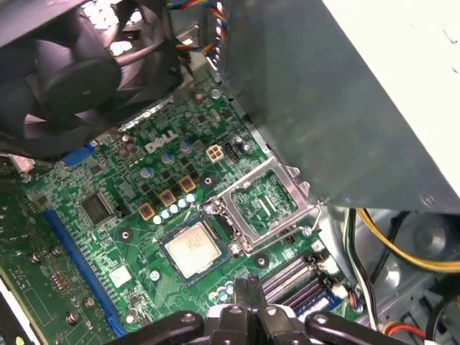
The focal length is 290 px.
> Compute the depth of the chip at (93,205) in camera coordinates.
The depth is 21.4 cm.
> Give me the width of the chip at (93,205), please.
The chip at (93,205): about 1.5 cm.
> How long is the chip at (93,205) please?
I'd say 2.1 cm.
